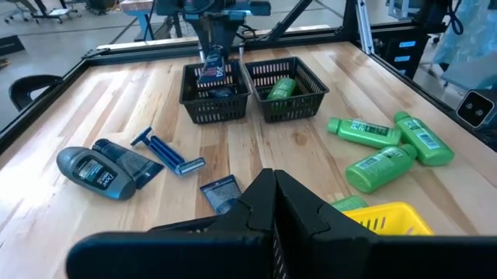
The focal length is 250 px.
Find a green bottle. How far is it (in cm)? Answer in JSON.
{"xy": [436, 154], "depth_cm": 31.1}
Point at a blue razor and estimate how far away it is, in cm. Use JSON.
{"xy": [182, 167], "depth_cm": 32.8}
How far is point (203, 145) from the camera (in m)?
0.386
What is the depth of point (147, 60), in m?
0.688
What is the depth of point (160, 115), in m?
0.461
